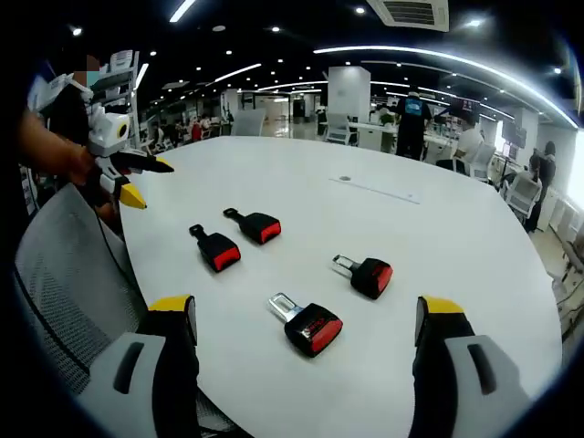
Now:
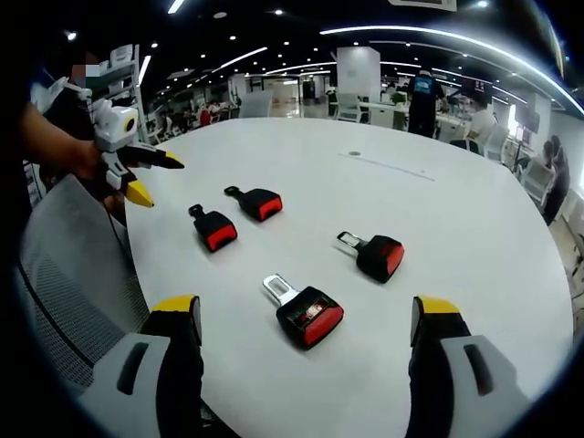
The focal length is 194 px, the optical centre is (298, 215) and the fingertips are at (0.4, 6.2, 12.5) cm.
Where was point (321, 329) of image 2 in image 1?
[325, 339]
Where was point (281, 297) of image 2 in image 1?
[287, 313]
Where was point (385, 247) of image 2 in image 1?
[376, 269]
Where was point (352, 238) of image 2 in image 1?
[346, 261]
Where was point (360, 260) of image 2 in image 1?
[354, 280]
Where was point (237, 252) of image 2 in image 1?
[241, 272]
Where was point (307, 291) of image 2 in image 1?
[310, 307]
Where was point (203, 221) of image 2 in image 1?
[207, 242]
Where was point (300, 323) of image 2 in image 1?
[307, 334]
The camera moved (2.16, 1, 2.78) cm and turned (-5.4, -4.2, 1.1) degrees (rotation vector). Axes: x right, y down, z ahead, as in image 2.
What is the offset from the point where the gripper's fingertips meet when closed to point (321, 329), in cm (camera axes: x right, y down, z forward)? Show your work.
In image 1: (325, 339)
Lens distortion: too large to triangulate
Depth ≈ 14.7 cm
Right of the camera ≈ 2.0 cm
Down from the camera ≈ 10.0 cm
From the fingertips = (right, down, depth) - fingertips = (2.0, 10.0, 14.7) - (0.4, 6.2, 12.5) = (1.6, 3.8, 2.2) cm
Between the fingers? no
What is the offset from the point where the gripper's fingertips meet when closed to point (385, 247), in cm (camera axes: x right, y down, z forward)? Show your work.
In image 1: (376, 269)
Lens distortion: small
Without the rotation = (376, 269) rotated by (5.4, 4.2, -1.1) degrees = (392, 250)
Shift in x = 392 - 385 = 7 px, too small to triangulate
Depth ≈ 21.0 cm
Right of the camera ≈ 10.3 cm
Down from the camera ≈ 3.8 cm
From the fingertips = (right, down, depth) - fingertips = (10.3, 3.8, 21.0) - (0.4, 6.2, 12.5) = (9.9, -2.4, 8.5) cm
Between the fingers? no
